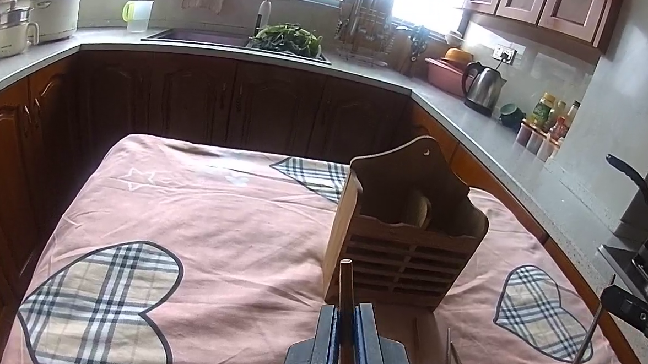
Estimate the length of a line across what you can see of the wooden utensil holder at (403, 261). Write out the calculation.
Actual size ≈ 18.2 cm
Opposite edges: (401, 304), (412, 141)
Apparent size = √((412 − 401)² + (304 − 141)²) = 163 px
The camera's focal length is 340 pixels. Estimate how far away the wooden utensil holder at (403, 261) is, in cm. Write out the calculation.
Distance = focal length × actual size ÷ apparent size = 340 × 18.2 ÷ 163 = 38.0 cm
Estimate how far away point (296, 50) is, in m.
1.309
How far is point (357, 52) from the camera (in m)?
1.543
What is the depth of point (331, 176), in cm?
59.6
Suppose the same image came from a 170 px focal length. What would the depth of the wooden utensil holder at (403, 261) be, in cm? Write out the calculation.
Distance = focal length × actual size ÷ apparent size = 170 × 18.2 ÷ 163 = 19.0 cm
